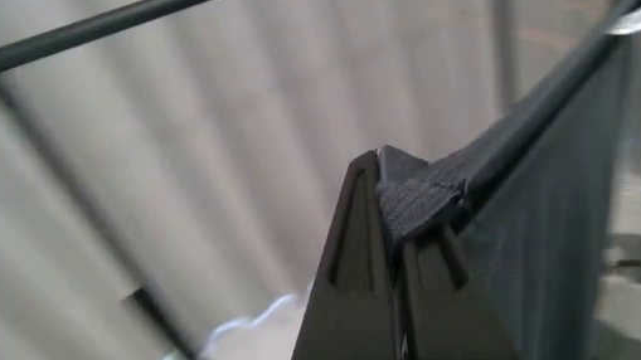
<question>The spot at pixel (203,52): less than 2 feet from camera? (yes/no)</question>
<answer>no</answer>
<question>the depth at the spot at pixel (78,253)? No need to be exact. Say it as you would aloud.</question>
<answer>four feet</answer>
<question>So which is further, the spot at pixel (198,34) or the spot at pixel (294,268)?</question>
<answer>the spot at pixel (294,268)</answer>
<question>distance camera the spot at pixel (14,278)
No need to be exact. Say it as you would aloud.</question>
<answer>four feet</answer>
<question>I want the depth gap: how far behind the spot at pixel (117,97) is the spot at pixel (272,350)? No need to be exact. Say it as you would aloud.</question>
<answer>one foot</answer>
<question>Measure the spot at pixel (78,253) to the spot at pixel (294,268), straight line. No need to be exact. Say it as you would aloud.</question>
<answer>two feet</answer>
